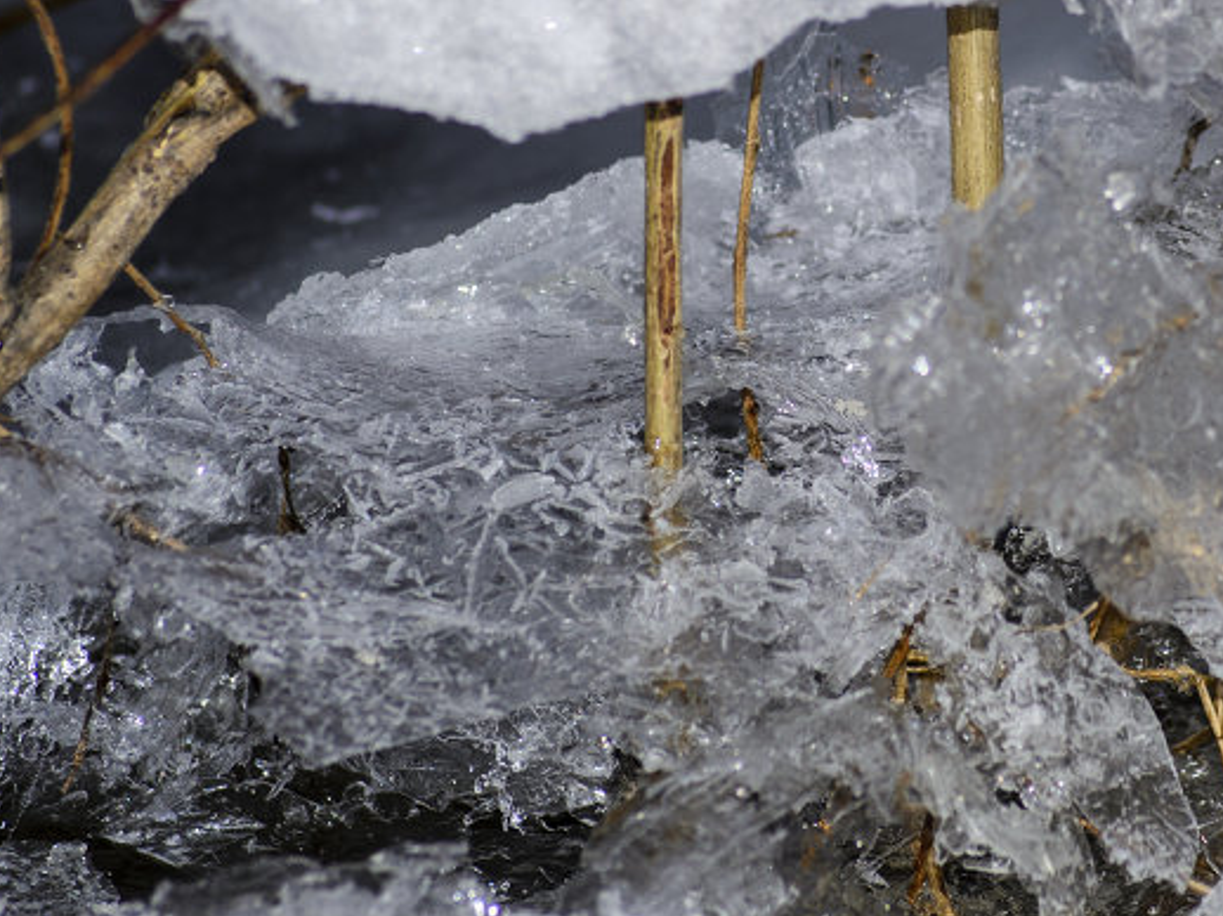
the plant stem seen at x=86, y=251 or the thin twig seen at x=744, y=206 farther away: The thin twig
